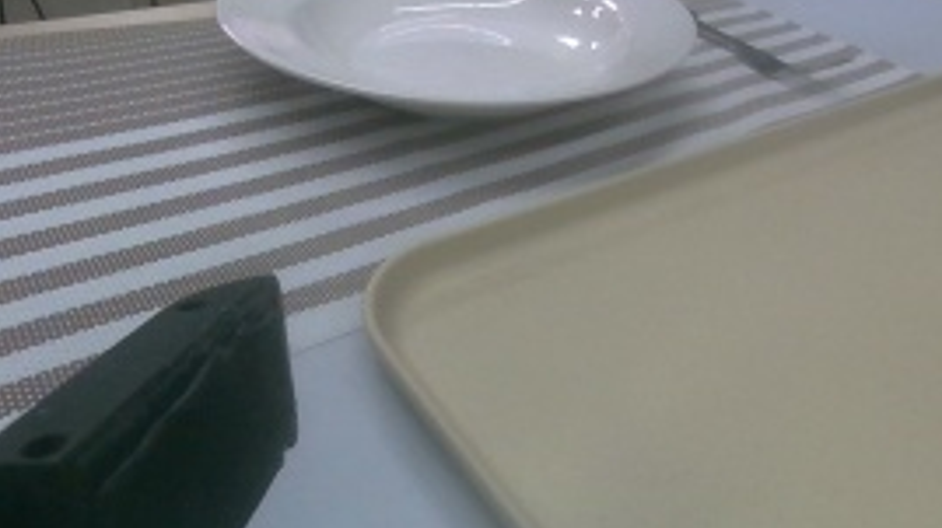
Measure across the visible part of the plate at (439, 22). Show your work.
Physical span ≈ 20.5 cm
Edges: (217, 8), (692, 42)
Span in pixels = √((692 − 217)² + (42 − 8)²) = 476 px
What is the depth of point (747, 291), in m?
0.248
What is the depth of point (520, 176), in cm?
29.8
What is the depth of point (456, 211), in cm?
27.5
